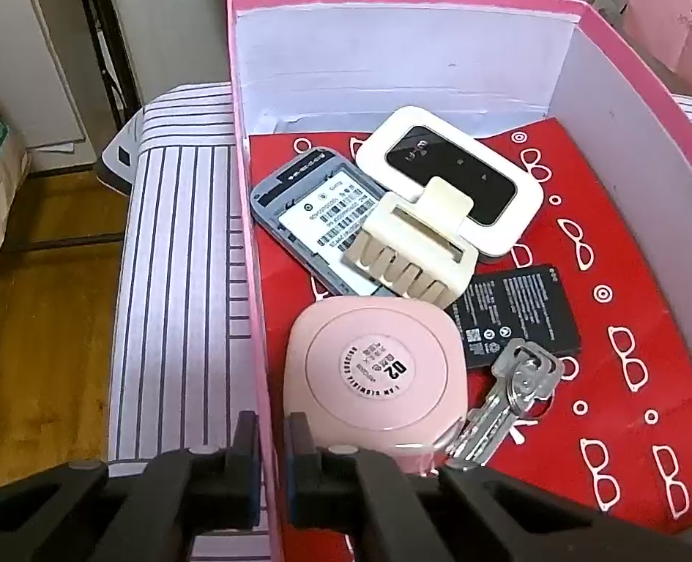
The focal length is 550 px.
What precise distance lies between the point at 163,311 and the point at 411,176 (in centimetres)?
14.6

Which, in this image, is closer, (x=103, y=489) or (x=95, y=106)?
(x=103, y=489)

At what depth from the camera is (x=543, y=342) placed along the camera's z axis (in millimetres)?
242

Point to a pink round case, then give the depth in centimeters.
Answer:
[378, 373], 21.1 centimeters

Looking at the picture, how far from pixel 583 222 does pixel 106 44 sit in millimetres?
972

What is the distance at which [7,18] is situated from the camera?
846mm

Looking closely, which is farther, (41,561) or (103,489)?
(103,489)

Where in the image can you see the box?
(261, 285)

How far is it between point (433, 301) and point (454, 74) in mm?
145

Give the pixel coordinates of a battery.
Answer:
[518, 315]

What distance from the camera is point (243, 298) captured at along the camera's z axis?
0.864ft

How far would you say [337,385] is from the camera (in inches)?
8.17

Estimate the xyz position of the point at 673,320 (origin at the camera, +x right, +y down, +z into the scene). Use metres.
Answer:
(0.168, 0.019, 0.242)

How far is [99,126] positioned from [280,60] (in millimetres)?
1086

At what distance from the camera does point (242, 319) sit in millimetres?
257

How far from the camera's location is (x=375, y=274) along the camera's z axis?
0.25 m

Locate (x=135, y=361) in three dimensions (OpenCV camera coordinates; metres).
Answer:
(-0.098, 0.038, 0.242)

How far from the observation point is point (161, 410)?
229 millimetres

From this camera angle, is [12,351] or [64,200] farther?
[64,200]

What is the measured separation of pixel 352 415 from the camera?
200 mm
